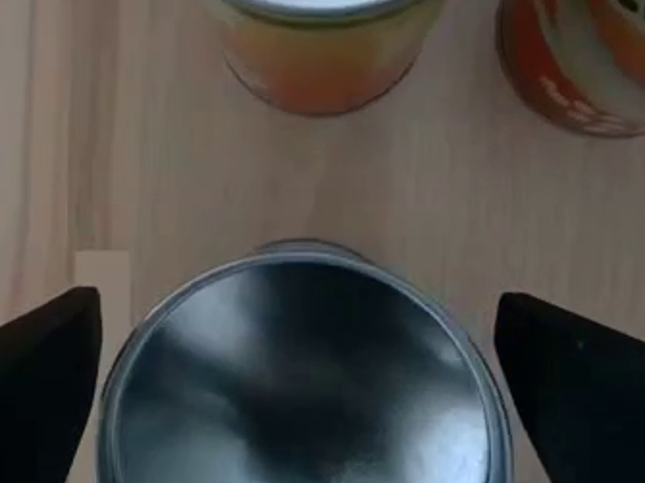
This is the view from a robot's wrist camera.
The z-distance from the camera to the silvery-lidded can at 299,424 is 4.1in.
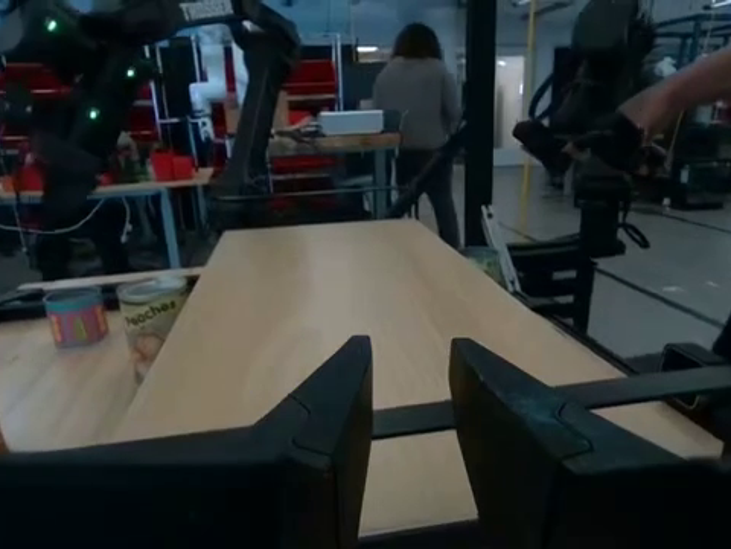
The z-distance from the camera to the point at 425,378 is 8.3in.
